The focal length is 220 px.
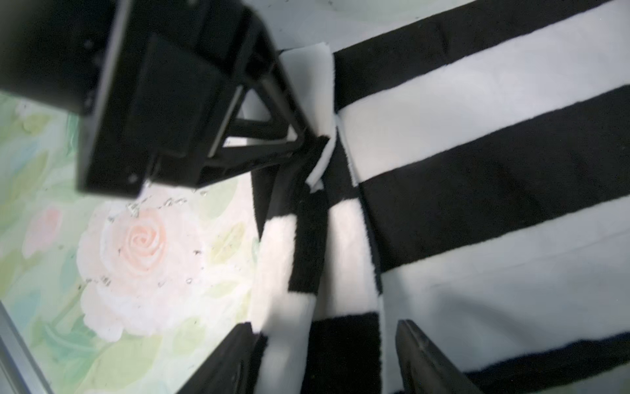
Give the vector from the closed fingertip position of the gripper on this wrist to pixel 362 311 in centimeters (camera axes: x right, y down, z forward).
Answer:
(2.4, 0.5, 2.6)

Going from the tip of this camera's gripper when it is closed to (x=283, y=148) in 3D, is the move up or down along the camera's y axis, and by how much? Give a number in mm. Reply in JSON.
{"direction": "up", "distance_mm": 78}

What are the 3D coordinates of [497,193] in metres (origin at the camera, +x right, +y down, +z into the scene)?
(0.115, -0.005, 0.140)

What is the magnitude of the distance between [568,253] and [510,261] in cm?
3.2

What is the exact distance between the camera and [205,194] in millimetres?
180

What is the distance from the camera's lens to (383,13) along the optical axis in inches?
7.76

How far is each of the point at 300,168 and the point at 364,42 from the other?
121mm

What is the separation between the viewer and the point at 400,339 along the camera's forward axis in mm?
93

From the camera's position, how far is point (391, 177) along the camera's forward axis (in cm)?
15.6

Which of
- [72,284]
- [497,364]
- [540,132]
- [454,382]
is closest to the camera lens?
[454,382]

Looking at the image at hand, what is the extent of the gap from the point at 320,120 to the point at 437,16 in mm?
130

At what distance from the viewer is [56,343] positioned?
0.557 ft

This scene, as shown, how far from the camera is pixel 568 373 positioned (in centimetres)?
11.6

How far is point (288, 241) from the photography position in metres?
0.118

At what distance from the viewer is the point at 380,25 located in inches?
7.68

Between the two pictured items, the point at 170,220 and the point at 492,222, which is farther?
the point at 170,220

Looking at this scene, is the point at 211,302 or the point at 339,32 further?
the point at 339,32

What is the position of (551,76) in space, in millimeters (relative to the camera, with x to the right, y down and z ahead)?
(160, -80, 150)

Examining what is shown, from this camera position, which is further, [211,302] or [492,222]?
[211,302]

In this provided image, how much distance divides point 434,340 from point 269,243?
0.360 feet

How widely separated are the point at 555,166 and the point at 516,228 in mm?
45

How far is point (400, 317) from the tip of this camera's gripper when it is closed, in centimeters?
6.6

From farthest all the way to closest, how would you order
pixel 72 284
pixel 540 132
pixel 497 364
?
pixel 72 284 > pixel 540 132 > pixel 497 364

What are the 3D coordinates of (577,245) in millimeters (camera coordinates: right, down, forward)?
(154, 24, 130)

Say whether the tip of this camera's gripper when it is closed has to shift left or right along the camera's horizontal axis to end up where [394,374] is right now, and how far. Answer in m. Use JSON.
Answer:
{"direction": "right", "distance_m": 0.044}

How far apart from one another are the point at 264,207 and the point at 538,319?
17.6 centimetres

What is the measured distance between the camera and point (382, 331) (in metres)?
0.118
